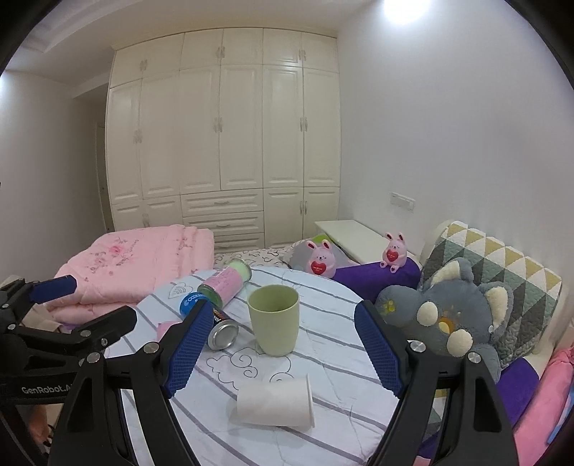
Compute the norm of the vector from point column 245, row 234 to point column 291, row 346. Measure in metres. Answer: 1.86 m.
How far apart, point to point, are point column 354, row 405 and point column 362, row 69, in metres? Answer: 2.12 m.
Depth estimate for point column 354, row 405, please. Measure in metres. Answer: 0.23 m.
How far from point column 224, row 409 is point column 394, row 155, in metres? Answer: 1.58 m.
